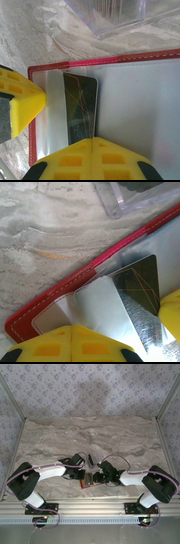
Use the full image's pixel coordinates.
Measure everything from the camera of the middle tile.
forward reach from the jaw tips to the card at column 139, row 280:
1.4 cm.
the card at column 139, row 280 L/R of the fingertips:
Right.
